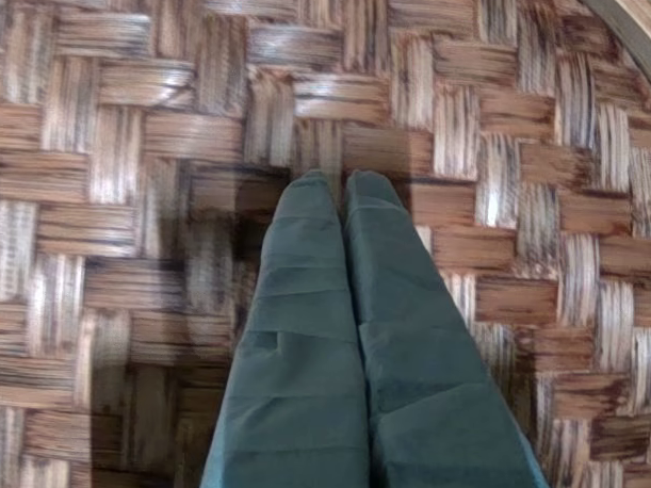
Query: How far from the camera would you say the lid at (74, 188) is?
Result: Roughly 159 millimetres from the viewpoint.
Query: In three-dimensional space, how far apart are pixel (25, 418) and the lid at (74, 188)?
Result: ~55 millimetres
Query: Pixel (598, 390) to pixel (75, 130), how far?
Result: Somewhere around 146 millimetres.
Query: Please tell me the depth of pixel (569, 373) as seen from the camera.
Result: It's 181 millimetres away.
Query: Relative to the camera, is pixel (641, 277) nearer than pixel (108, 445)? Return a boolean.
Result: False
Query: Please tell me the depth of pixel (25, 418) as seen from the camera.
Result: Somewhere near 160 millimetres.
